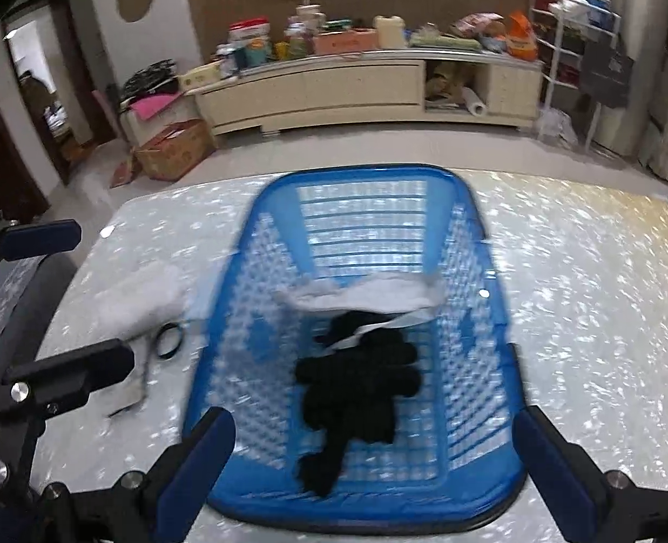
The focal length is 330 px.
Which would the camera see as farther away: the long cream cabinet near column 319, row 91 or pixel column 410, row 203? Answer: The long cream cabinet near column 319, row 91.
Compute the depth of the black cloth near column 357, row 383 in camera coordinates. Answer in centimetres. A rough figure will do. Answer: 22 centimetres.
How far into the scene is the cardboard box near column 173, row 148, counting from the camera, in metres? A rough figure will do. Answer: 1.47 metres.
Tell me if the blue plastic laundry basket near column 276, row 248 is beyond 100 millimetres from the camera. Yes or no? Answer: Yes.
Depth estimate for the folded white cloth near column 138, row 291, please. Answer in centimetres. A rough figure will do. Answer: 38 centimetres.
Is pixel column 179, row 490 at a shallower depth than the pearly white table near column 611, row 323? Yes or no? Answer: Yes.
